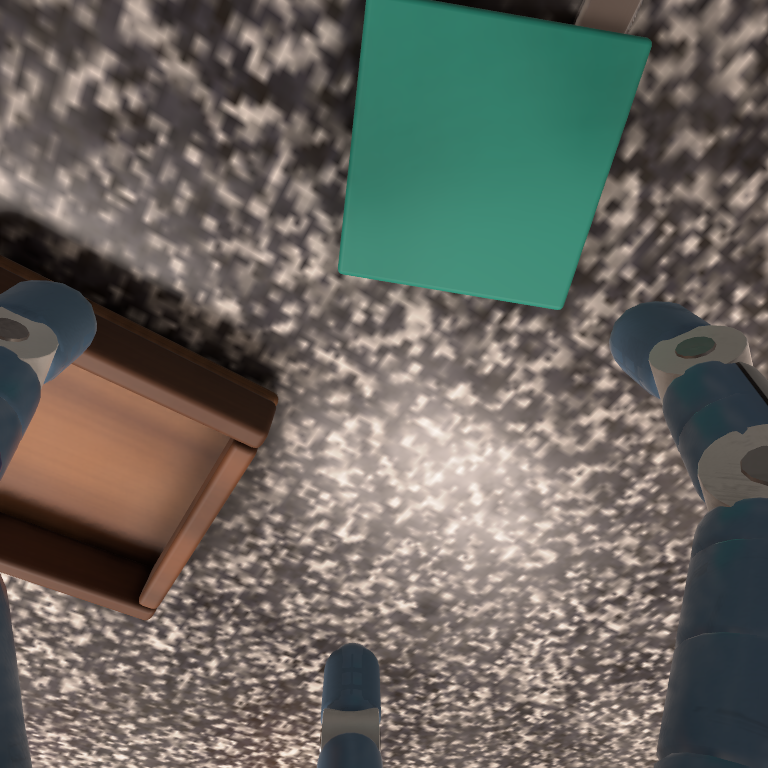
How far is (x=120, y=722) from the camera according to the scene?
33.7cm

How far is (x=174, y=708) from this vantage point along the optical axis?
0.329 meters

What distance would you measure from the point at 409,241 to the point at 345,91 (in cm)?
4.9

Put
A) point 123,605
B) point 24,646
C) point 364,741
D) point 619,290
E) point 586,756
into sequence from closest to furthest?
point 364,741 → point 619,290 → point 123,605 → point 24,646 → point 586,756

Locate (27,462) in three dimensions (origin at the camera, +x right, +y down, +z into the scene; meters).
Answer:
(-0.155, 0.034, 0.217)

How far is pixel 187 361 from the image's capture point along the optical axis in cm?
19.0

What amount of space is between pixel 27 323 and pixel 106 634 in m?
0.267

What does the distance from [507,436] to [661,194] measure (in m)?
0.110

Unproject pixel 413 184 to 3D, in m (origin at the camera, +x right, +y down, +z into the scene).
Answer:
(0.009, -0.063, 0.158)

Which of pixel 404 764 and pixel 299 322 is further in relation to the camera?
pixel 404 764

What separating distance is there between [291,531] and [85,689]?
7.79 inches

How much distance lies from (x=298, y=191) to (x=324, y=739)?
0.167 meters

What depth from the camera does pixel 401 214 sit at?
0.162 metres

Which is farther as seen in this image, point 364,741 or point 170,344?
point 170,344

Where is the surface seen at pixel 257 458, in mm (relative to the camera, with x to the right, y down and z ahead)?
(-57, 34, 227)

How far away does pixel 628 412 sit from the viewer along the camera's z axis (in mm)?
217

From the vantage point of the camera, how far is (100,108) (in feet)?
0.514

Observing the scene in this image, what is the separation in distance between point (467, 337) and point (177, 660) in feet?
0.871

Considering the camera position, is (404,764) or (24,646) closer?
(24,646)

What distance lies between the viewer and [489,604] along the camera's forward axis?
281 millimetres

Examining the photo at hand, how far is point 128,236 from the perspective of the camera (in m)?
0.177

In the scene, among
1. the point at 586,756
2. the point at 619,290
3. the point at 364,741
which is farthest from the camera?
the point at 586,756

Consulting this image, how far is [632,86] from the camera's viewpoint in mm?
142
